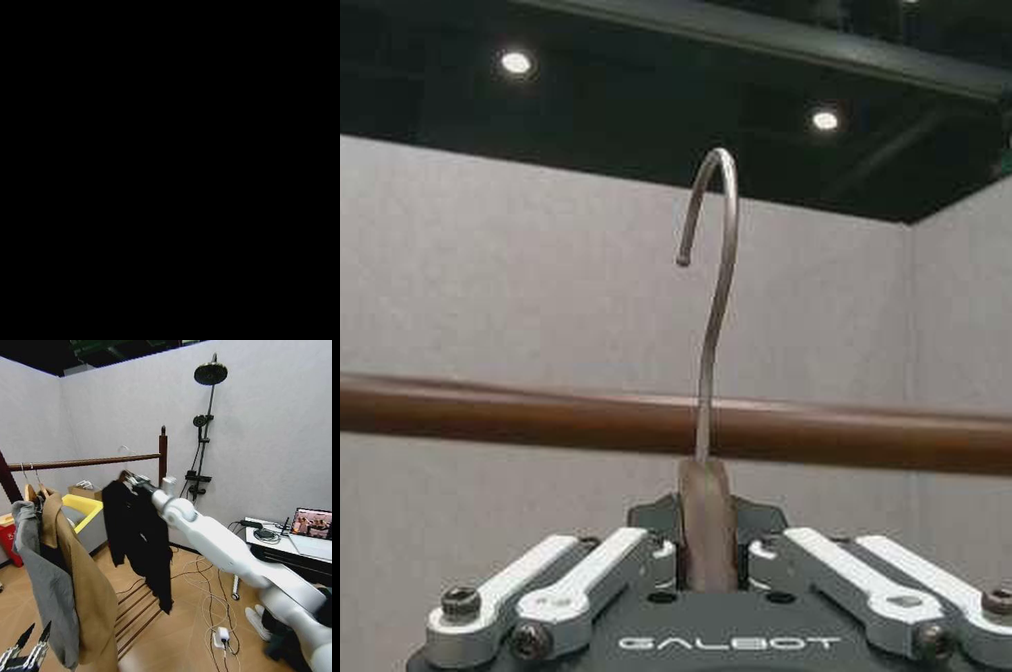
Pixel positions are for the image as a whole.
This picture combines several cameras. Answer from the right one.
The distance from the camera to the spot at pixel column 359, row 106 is 4.76 m.
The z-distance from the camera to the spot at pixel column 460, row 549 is 2.00 m.
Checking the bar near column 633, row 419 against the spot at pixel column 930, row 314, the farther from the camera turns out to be the spot at pixel column 930, row 314.
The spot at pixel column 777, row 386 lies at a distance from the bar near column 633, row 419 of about 2.02 m.
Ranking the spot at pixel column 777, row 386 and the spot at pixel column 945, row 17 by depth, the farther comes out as the spot at pixel column 945, row 17.
